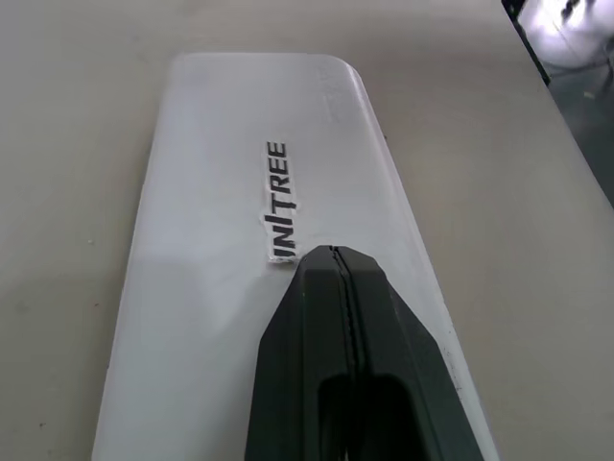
(1) From where this photo was taken, how far away is the lettering at 279,201?
Solution: Approximately 11.2 centimeters
(2) From where this photo was taken, how far away is the point at 328,206?
Solution: Approximately 11.2 centimeters
(3) From where this photo was taken, how far away is the point at 248,287?
Solution: Approximately 9.5 centimeters
(4) From where this photo was taken, how far away is the point at 381,297?
Solution: Approximately 6.8 centimeters
(5) From where this photo was taken, how far away is the point at 324,278?
Solution: Approximately 7.4 centimeters
